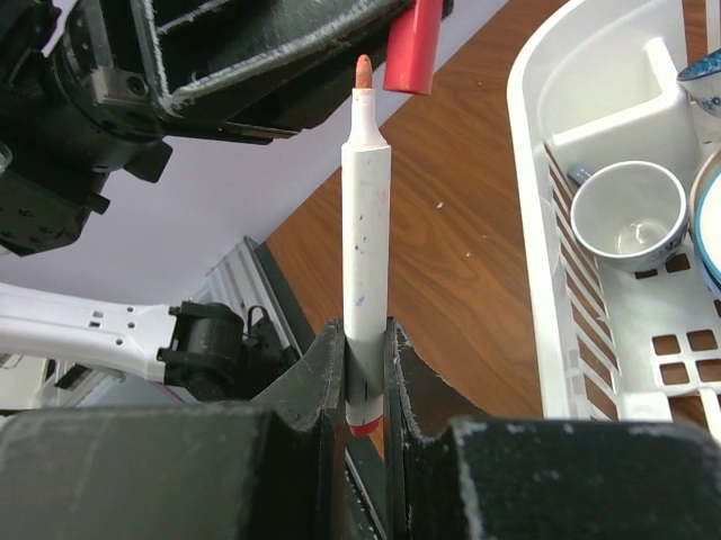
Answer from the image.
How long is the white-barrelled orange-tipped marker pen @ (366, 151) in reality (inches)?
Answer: It's 4.1 inches long.
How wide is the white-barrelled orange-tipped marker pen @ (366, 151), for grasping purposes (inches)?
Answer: I'd estimate 0.5 inches.
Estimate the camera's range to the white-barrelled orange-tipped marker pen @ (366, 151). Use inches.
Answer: Approximately 4.1 inches.
